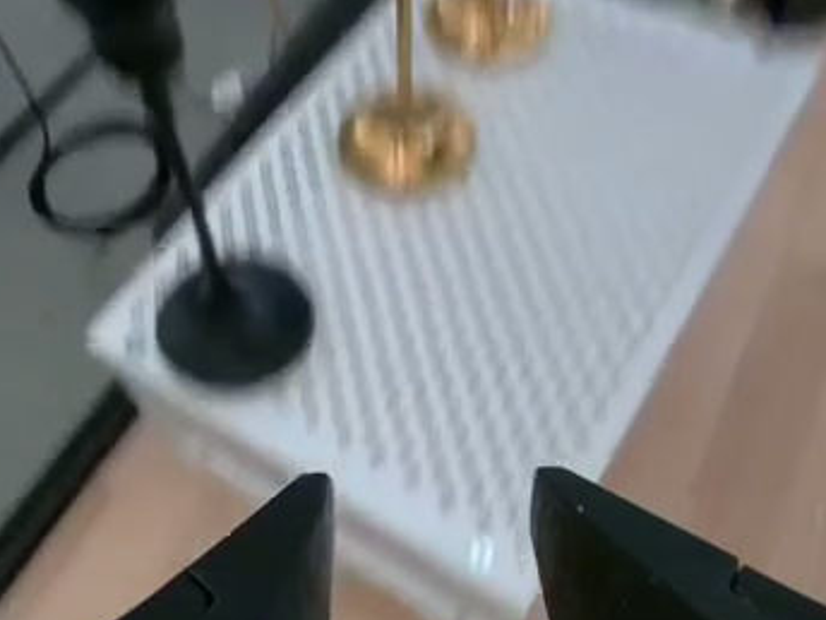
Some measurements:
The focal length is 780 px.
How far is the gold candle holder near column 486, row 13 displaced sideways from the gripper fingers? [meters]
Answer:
0.059 meters right, roughly.
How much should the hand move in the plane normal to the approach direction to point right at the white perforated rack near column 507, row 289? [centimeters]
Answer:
Go 5.7 centimeters right and 3.2 centimeters down.
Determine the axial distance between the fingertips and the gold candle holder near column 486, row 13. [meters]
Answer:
0.347 meters.
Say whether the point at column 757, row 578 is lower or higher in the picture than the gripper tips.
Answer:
The point at column 757, row 578 is lower in the picture.
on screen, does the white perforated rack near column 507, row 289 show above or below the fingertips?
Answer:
In the picture, the white perforated rack near column 507, row 289 is above the fingertips.
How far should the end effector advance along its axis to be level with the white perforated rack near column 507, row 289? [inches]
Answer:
9.2 inches or so.
